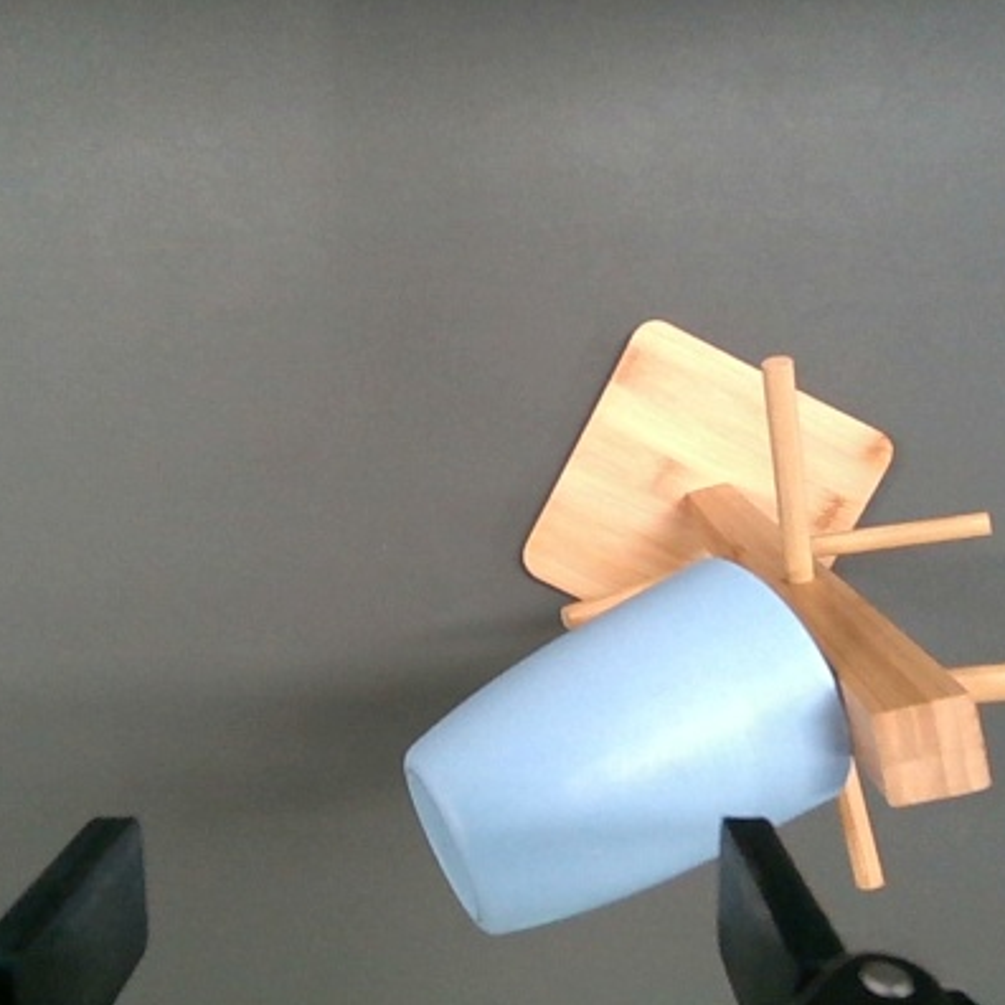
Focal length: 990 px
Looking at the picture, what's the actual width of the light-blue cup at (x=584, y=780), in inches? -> About 2.8 in.
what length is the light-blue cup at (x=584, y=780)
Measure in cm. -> About 11.7 cm.
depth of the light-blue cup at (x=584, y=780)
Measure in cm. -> About 25.8 cm.
